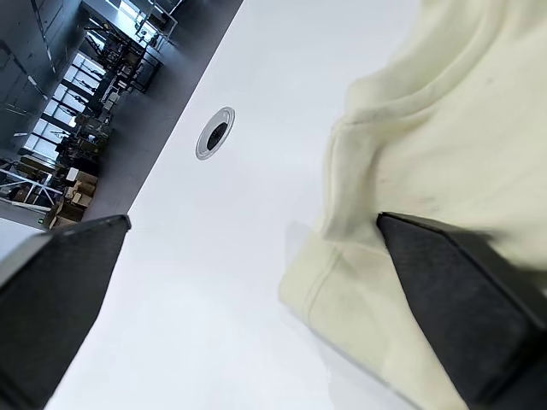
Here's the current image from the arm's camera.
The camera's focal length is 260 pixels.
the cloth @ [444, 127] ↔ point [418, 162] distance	0.016 meters
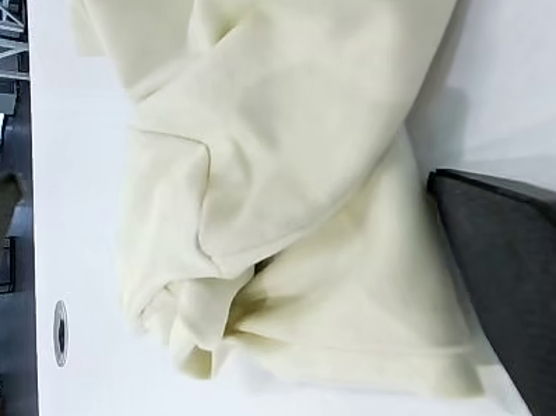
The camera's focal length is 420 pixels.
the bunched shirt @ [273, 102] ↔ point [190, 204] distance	0.042 meters
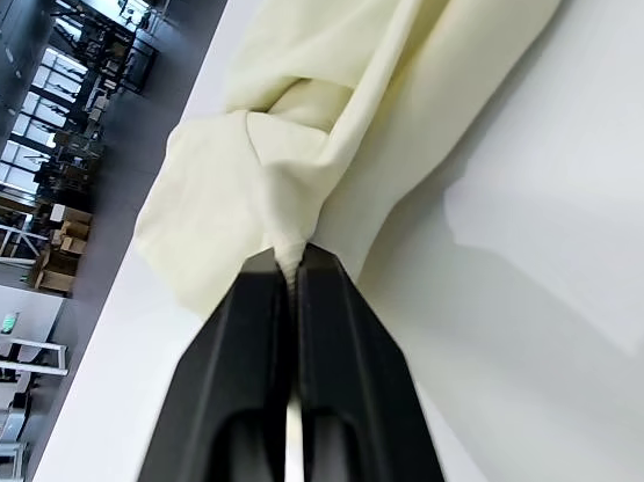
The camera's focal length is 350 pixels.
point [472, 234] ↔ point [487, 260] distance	0.008 meters
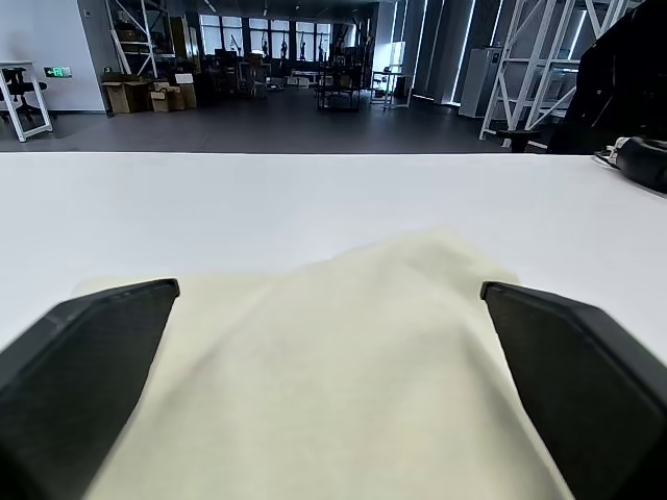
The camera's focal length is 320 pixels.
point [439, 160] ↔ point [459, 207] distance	0.145 meters
